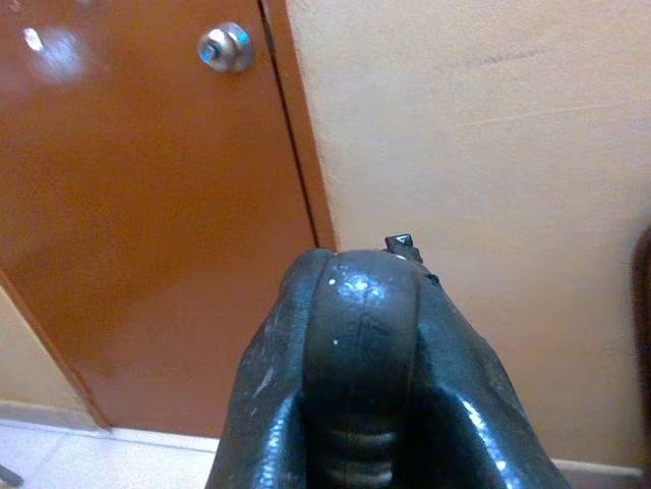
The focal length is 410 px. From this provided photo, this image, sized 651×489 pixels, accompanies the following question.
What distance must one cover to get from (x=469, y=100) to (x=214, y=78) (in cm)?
34.3

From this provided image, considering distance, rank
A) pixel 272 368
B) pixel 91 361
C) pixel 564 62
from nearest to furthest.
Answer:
pixel 272 368 → pixel 564 62 → pixel 91 361

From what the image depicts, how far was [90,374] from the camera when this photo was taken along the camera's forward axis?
1007 mm

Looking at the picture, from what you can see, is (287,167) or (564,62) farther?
(287,167)

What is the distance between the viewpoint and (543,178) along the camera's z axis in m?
0.528

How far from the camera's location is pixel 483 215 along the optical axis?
57.2cm

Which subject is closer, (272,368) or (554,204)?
(272,368)

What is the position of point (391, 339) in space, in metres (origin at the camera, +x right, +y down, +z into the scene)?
(0.009, 0.014, 0.058)

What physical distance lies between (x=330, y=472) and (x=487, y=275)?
23.72 inches

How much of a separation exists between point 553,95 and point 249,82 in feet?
1.254

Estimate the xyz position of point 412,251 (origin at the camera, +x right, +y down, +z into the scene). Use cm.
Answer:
(1.9, 0.3, 9.0)

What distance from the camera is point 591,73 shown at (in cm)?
45.9

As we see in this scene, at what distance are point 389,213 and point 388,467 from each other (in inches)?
22.11

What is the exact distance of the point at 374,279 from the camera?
0.063m

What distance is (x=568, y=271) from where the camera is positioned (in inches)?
22.76

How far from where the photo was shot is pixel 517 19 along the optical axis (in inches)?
17.69

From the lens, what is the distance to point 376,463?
61 mm

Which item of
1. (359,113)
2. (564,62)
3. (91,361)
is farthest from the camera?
(91,361)

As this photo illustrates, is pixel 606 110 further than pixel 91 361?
No

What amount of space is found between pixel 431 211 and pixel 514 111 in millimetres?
166

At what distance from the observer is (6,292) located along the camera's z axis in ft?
3.120

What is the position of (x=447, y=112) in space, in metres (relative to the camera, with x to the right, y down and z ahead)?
(0.153, -0.159, 0.518)

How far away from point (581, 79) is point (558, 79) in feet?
0.076
